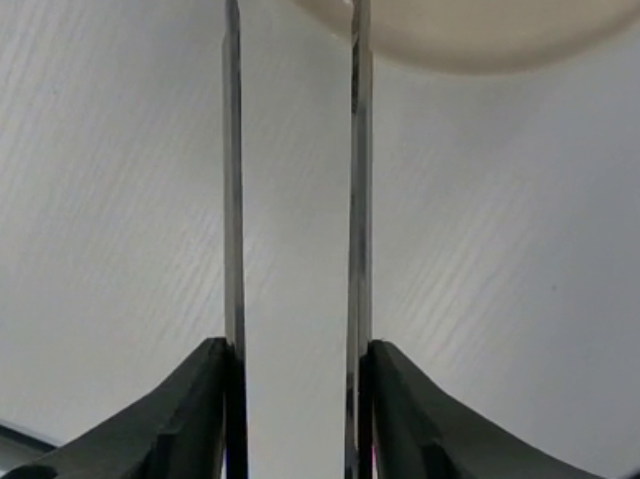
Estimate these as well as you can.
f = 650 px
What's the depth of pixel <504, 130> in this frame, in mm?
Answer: Maybe 264 millimetres.
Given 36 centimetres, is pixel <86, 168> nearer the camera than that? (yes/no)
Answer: yes
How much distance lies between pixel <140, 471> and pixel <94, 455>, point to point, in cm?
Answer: Just about 1.0 centimetres.
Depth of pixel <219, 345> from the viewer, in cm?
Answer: That's 13.8 centimetres.
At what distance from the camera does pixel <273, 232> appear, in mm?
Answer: I'd say 269 millimetres.
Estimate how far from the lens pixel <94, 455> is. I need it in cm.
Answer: It's roughly 7.9 centimetres from the lens.
